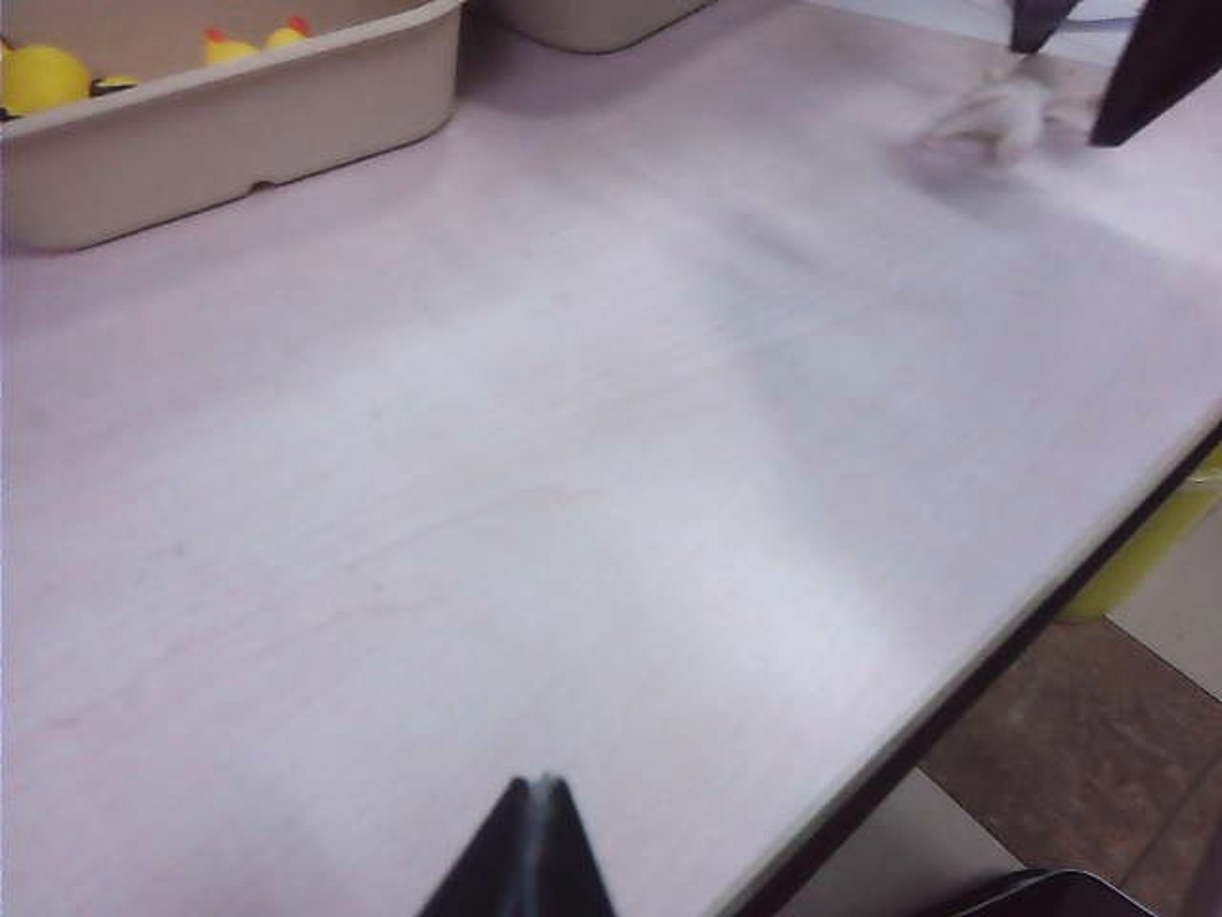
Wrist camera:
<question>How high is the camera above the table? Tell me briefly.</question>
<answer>The lens's height over the table is 165 millimeters.</answer>
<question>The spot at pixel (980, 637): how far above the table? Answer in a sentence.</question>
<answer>Relative to the table, the height of the spot at pixel (980, 637) is 0 millimeters.</answer>
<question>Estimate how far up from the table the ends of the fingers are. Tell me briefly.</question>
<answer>The tool tip's height over the table is 67 millimeters.</answer>
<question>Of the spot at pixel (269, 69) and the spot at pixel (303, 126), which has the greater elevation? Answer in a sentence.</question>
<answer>Of the spot at pixel (269, 69) and the spot at pixel (303, 126), the spot at pixel (269, 69) is higher.</answer>
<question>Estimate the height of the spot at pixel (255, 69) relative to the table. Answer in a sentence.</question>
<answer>Relative to the table, the height of the spot at pixel (255, 69) is 46 millimeters.</answer>
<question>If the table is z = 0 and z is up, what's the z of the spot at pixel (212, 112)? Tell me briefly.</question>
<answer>The spot at pixel (212, 112) is 35 millimeters above the table.</answer>
